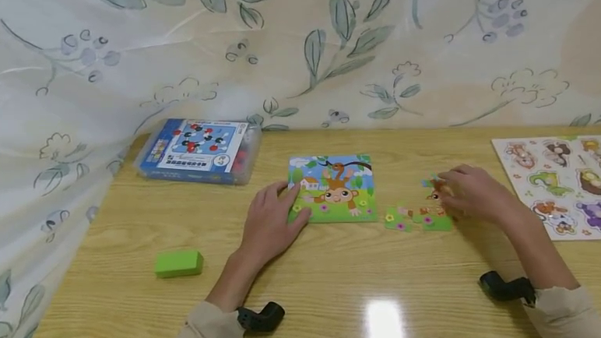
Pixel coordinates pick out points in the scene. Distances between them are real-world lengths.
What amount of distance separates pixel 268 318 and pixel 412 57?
471mm

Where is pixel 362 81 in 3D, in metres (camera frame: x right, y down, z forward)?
(0.109, -0.169, 0.620)

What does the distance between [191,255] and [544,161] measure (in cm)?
61.7

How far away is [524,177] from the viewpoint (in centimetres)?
61.1

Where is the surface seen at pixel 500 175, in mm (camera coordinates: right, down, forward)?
(345, 12, 615)

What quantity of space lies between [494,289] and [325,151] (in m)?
0.365

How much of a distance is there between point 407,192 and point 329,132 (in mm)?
209

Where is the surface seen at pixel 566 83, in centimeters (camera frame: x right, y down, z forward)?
(46.5, -16.5, 59.9)

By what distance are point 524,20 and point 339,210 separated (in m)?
0.430

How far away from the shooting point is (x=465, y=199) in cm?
53.2

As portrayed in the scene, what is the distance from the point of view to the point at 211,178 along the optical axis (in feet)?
2.132

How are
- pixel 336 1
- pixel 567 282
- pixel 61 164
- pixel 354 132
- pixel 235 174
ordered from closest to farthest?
pixel 567 282
pixel 336 1
pixel 61 164
pixel 235 174
pixel 354 132

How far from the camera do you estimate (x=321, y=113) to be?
2.278 feet

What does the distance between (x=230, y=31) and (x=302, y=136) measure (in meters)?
0.267

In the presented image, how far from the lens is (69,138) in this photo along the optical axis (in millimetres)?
517

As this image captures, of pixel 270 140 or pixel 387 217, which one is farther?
pixel 270 140

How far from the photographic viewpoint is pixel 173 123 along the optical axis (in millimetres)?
721

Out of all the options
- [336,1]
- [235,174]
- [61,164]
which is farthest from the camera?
[235,174]

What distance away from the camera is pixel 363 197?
61.8 cm

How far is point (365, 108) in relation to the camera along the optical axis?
26.42 inches

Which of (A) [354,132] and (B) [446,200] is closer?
(B) [446,200]

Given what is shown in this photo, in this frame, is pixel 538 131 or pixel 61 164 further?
pixel 538 131

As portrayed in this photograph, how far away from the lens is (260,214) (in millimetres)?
578
